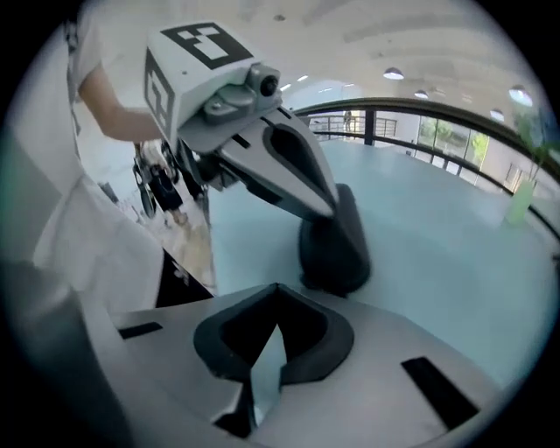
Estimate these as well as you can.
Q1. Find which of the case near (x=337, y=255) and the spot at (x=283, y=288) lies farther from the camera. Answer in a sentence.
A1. Comparing the spot at (x=283, y=288) and the case near (x=337, y=255), the more distant object is the case near (x=337, y=255).

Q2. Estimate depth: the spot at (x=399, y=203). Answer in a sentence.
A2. Along the camera's viewing axis, the spot at (x=399, y=203) is 21.0 centimeters out.

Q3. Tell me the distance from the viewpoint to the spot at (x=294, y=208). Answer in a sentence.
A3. From the viewpoint of this photo, the spot at (x=294, y=208) is 12.0 centimeters away.

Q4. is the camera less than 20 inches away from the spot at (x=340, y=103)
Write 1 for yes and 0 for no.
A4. 0

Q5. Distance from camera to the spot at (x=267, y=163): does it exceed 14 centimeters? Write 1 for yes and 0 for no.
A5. 0

